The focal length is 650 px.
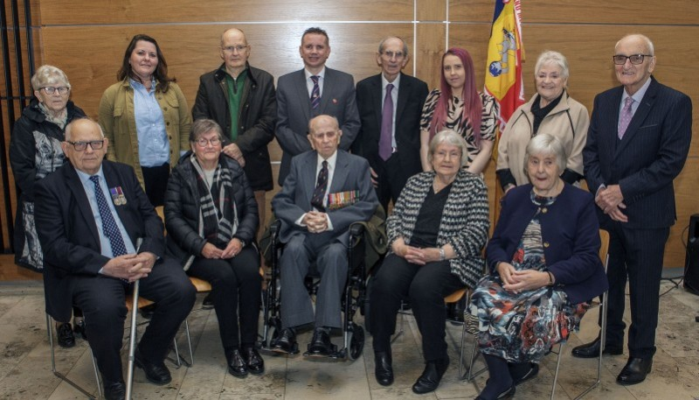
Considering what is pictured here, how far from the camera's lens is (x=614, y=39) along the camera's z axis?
4941 mm

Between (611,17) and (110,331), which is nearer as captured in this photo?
(110,331)

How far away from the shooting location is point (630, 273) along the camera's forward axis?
131 inches

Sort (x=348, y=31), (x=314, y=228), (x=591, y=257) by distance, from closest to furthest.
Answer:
(x=591, y=257), (x=314, y=228), (x=348, y=31)

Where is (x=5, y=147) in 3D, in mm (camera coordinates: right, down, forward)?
(-2591, -395, 4902)

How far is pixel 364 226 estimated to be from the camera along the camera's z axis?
3.43 meters

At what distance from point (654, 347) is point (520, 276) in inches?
39.2

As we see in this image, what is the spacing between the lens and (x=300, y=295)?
334 cm

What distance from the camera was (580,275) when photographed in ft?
9.56

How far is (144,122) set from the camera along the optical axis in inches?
155

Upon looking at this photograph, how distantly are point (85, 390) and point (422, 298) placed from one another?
1.72m

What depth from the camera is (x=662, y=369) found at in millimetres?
3430

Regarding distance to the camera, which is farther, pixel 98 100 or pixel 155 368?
pixel 98 100

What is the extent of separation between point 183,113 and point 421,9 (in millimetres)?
1917

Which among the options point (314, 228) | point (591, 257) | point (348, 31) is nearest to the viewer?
point (591, 257)

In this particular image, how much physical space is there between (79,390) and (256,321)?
929mm

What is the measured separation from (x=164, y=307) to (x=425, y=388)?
1.34 meters

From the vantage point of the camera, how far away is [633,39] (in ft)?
10.2

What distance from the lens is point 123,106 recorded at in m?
3.92

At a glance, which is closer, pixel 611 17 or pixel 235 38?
pixel 235 38

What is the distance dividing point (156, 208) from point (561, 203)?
2172 mm

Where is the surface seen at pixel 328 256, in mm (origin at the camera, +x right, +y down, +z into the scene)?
(-110, 288, 3354)

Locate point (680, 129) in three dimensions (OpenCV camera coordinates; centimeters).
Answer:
(158, -33, 311)
